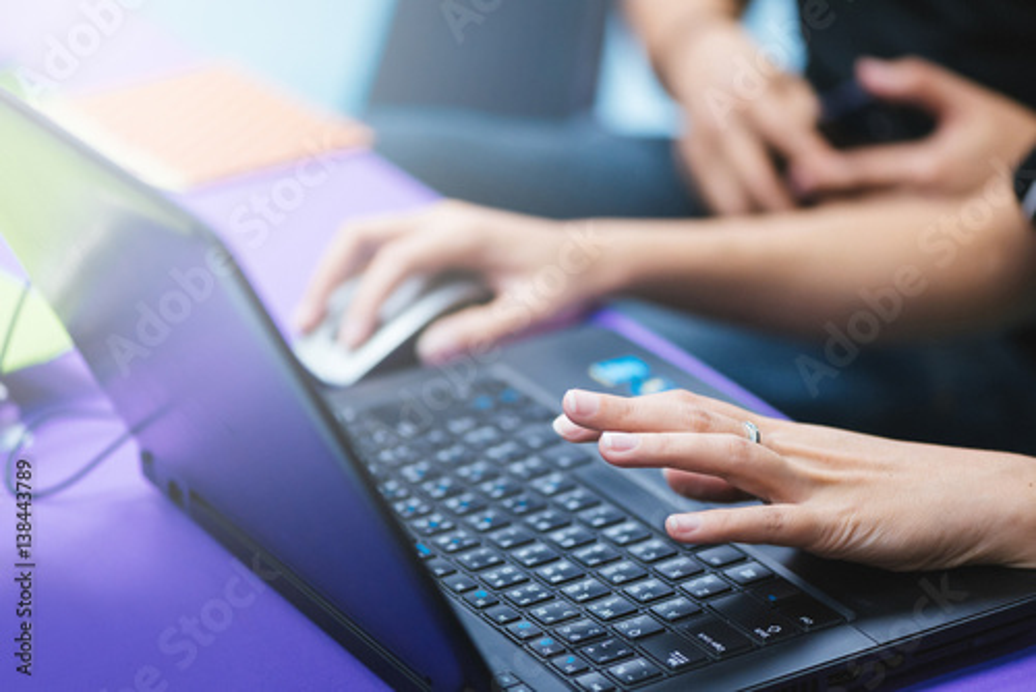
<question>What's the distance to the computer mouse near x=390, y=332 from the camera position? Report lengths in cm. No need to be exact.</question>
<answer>Around 87 centimeters</answer>
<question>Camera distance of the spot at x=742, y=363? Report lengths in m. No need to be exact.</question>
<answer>Around 1.10 meters</answer>
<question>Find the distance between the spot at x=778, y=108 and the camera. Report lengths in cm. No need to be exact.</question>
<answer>Around 114 centimeters</answer>
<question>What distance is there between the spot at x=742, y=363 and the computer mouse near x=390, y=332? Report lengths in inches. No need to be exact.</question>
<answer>Around 12 inches</answer>
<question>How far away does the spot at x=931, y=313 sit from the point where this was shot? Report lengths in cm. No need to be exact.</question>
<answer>Around 101 centimeters</answer>
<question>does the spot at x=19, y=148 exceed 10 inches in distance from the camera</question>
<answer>Yes</answer>
